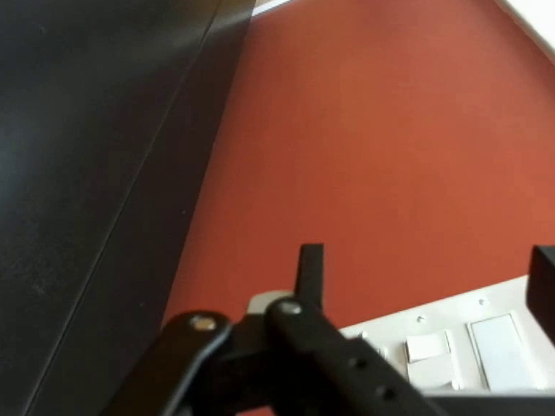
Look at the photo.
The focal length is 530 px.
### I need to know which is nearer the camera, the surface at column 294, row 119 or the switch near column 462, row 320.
I'd say the switch near column 462, row 320.

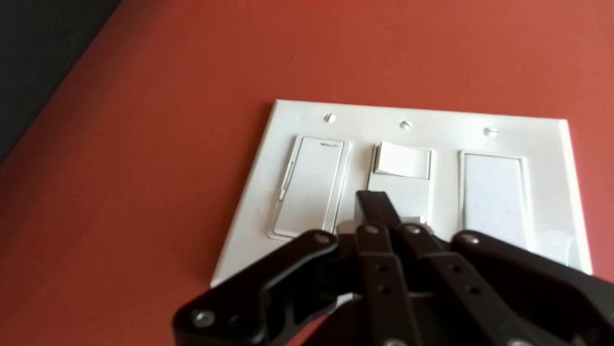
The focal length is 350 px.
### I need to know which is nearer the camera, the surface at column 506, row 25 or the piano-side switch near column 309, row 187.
I'd say the piano-side switch near column 309, row 187.

